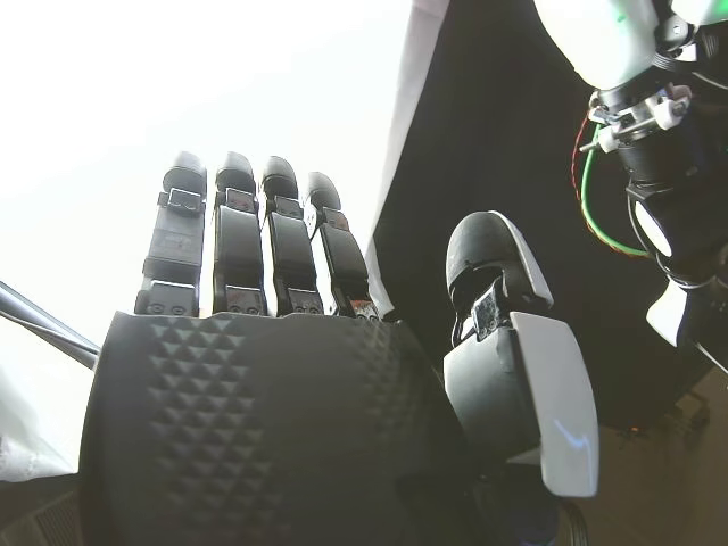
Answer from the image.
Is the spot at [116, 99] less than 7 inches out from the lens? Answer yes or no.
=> no
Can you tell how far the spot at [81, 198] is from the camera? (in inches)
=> 15.2 inches
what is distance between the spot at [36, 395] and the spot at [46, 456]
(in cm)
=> 8.5 centimeters
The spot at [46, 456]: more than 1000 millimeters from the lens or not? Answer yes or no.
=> no
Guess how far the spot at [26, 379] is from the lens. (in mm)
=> 437 millimeters
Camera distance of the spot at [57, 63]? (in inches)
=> 12.8 inches
